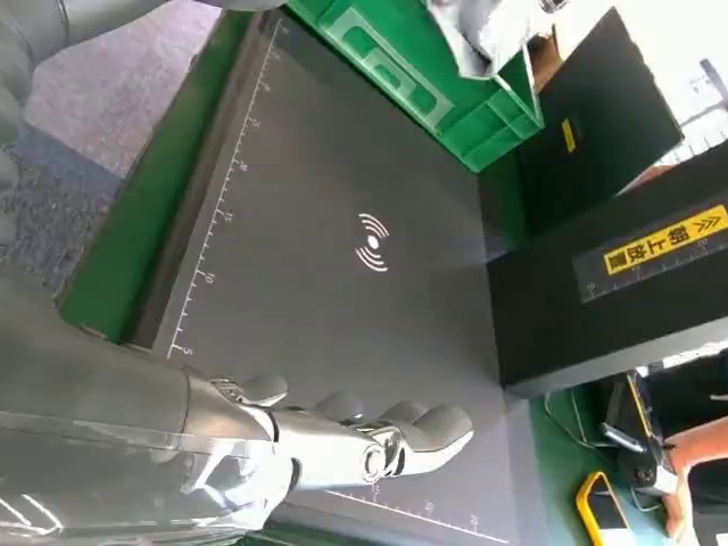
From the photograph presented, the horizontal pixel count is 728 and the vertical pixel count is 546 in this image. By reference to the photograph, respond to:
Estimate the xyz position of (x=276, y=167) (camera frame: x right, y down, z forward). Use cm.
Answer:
(-6.7, -8.0, 37.4)

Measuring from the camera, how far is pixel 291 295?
0.33 meters

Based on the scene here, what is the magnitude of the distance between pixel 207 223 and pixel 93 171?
3.287 feet

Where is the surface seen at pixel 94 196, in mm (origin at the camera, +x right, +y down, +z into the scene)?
(-618, -176, 1100)

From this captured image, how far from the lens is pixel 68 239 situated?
1015 mm

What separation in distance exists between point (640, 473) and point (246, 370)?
0.54 m

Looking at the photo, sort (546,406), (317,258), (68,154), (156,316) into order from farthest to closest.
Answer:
(68,154), (546,406), (317,258), (156,316)

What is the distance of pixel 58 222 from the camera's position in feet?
3.32

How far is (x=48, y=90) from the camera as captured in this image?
1.12 metres

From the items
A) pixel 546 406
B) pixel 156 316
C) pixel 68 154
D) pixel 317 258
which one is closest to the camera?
pixel 156 316

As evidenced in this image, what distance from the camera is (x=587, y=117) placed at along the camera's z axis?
0.74 metres

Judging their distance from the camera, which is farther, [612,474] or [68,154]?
[68,154]

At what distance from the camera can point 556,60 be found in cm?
97.1

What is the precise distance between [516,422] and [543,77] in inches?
29.28

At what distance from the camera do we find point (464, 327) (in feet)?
1.58

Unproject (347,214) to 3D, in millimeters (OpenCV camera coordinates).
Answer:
(-15, -49, 415)

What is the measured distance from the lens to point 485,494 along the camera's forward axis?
38.6 cm

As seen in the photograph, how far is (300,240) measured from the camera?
0.36 metres

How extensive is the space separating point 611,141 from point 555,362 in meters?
0.38

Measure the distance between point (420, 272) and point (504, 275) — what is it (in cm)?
12.3

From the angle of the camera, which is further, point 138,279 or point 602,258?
point 602,258

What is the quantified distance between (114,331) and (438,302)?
28.8 centimetres

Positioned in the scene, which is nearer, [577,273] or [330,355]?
[330,355]
